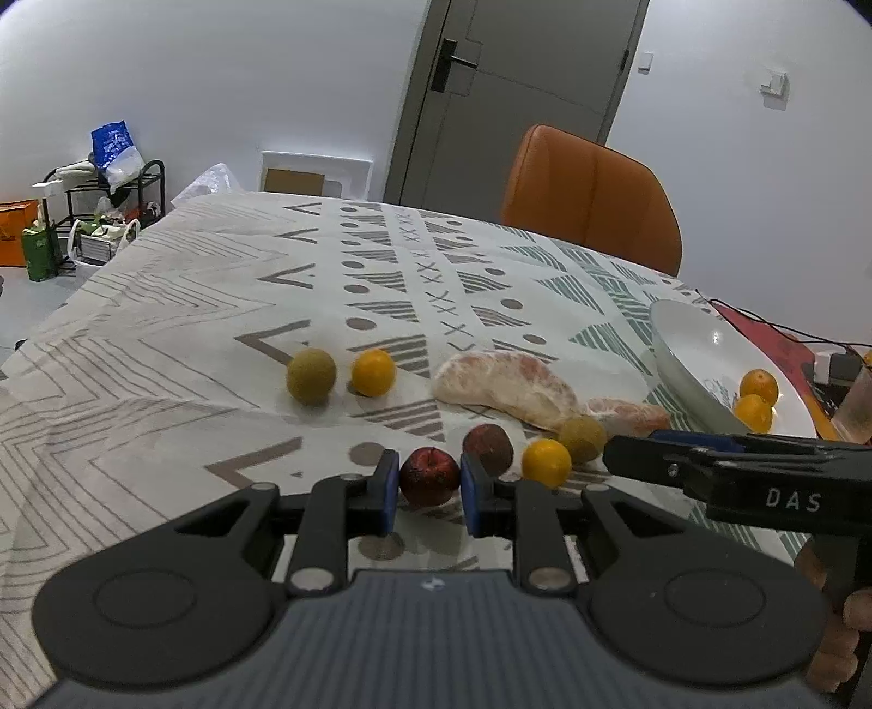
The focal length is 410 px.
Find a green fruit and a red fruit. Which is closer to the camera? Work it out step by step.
Green fruit: at (310, 377), depth ~ 18.8 cm
Red fruit: at (428, 473), depth ~ 13.9 cm
Compare the depths: 13.9 < 18.8
Closer: red fruit
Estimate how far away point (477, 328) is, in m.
0.273
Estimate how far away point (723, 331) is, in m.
0.351
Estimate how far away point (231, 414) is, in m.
0.174
